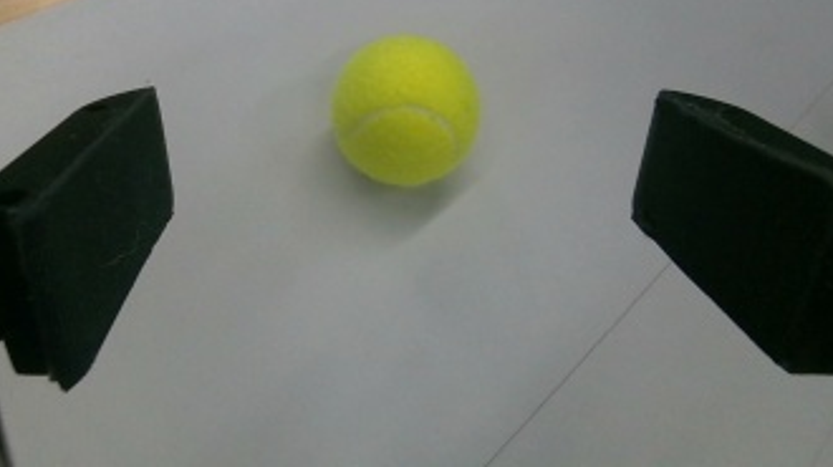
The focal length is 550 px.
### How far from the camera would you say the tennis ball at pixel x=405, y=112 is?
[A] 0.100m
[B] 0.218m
[B] 0.218m

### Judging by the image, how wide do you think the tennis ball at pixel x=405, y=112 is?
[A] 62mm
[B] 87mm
[A] 62mm

